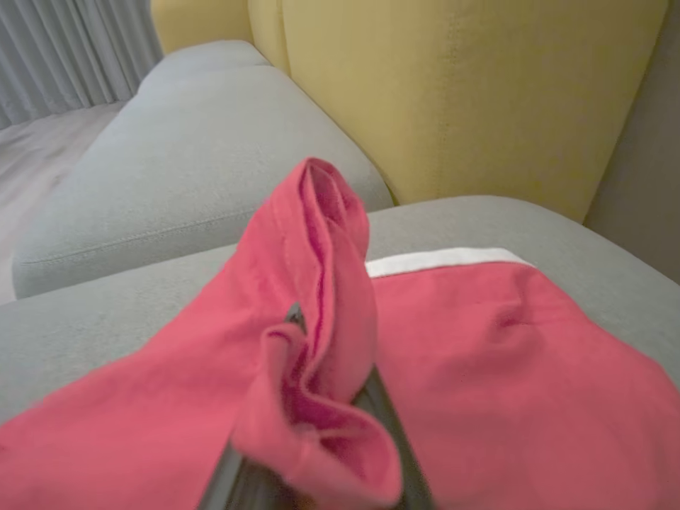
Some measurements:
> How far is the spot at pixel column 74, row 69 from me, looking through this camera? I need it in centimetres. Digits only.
276.2
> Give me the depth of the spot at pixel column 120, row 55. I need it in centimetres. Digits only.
281.2
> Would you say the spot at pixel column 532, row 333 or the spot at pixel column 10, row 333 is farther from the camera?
spot at pixel column 10, row 333
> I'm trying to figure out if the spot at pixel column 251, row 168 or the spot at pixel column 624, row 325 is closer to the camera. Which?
spot at pixel column 624, row 325
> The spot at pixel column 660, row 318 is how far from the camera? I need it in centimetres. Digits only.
22.9
